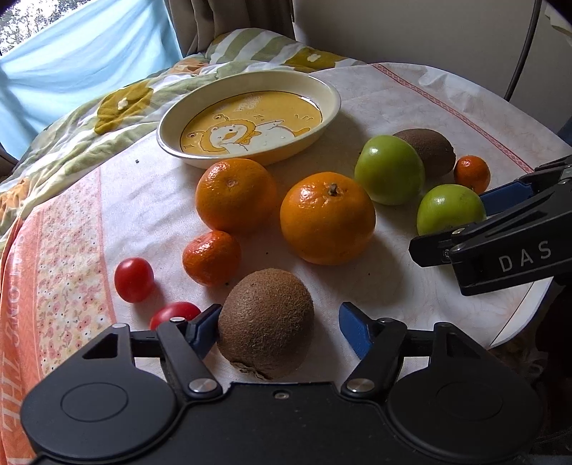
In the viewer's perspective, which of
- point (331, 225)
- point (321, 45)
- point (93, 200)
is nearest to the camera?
point (331, 225)

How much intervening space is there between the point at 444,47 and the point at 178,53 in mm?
1261

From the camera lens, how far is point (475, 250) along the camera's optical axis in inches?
3.23

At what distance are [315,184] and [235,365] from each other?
0.375 feet

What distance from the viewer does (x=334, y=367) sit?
0.147 meters

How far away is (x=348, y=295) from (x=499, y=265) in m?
0.106

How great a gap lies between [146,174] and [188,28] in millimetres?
1190

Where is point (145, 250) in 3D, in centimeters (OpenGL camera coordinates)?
(-11.6, -0.2, -20.7)

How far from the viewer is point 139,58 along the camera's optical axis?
1016 millimetres

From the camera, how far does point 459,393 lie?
0.160 ft

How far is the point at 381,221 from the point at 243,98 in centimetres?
25.3

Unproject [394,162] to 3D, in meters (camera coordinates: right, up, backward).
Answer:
(0.082, 0.062, -0.175)

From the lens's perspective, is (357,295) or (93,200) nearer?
(357,295)

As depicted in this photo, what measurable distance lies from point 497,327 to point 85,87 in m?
1.721

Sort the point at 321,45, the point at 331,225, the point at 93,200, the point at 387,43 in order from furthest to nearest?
the point at 321,45, the point at 387,43, the point at 93,200, the point at 331,225

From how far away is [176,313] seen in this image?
0.153m

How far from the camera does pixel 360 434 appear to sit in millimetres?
45

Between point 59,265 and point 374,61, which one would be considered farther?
point 374,61

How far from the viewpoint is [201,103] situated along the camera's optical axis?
306 millimetres

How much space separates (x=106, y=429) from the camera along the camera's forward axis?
37 mm

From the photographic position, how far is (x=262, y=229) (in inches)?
8.07

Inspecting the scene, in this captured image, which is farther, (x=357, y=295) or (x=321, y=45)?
(x=321, y=45)

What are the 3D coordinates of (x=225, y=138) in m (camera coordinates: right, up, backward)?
(-0.061, 0.120, -0.269)
